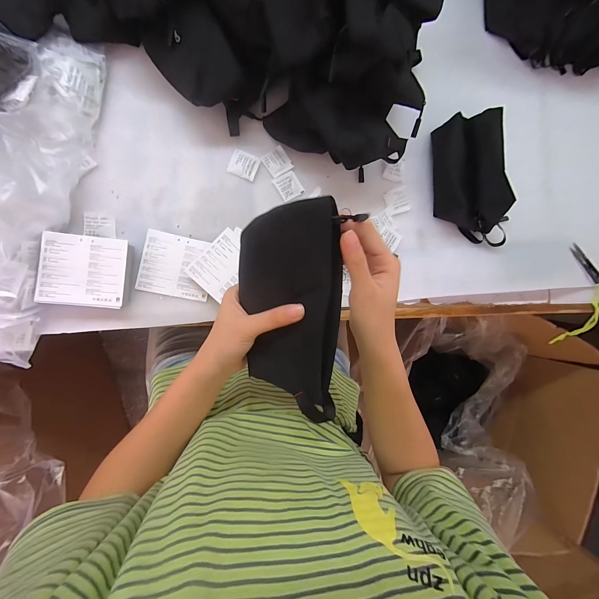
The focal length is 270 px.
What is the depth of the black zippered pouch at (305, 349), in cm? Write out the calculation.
Edge pixels: (333, 198), (299, 408)
Real size ≈ 20.5 cm
Apparent size = √((333 − 299)² + (408 − 198)²) = 213 px
Distance from the camera = focal length × real size ÷ apparent size = 270 × 20.5 ÷ 213 = 26.0 cm
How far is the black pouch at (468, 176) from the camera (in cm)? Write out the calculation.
Edge pixels: (488, 108), (493, 247)
Real size ≈ 23.1 cm
Apparent size = √((493 − 488)² + (247 − 108)²) = 139 px
Distance from the camera = focal length × real size ÷ apparent size = 270 × 23.1 ÷ 139 = 44.9 cm
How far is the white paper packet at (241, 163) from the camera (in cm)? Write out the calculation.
Edge pixels: (230, 159), (257, 170)
Real size ≈ 4.5 cm
Apparent size = √((257 − 230)² + (170 − 159)²) = 29 px
Distance from the camera = focal length × real size ÷ apparent size = 270 × 4.5 ÷ 29 = 41.9 cm
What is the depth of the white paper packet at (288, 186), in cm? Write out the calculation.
Edge pixels: (282, 174), (295, 198)
Real size ≈ 4.4 cm
Apparent size = √((295 − 282)² + (198 − 174)²) = 27 px
Distance from the camera = focal length × real size ÷ apparent size = 270 × 4.4 ÷ 27 = 44.0 cm
